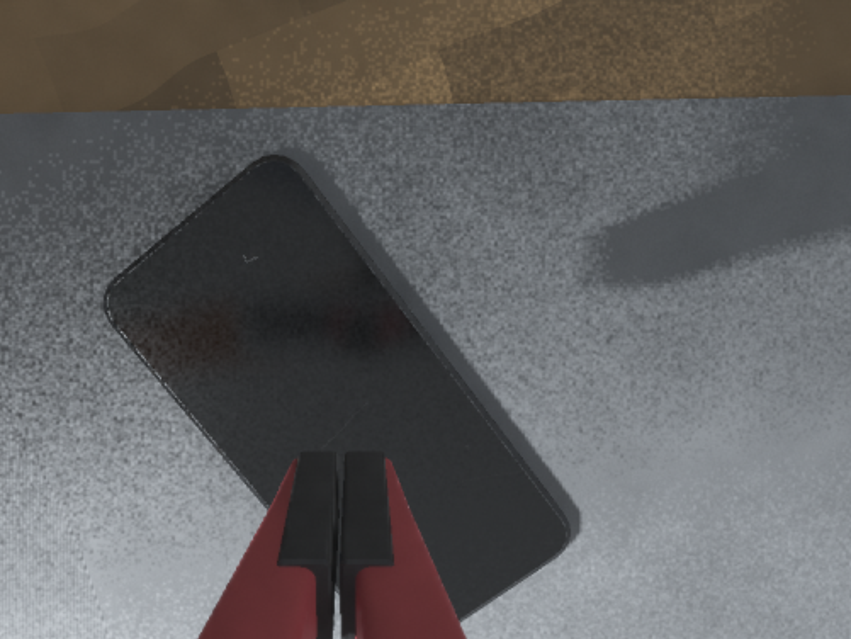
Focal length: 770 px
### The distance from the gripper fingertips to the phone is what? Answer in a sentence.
The phone sits 3.7 inches from the gripper's fingertips.

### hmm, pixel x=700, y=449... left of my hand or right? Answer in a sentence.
Pixel x=700, y=449 lies to the gripper's right.

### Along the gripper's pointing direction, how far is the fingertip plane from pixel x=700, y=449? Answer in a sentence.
The remaining forward travel before the fingers are even with pixel x=700, y=449 is 3.9 inches.

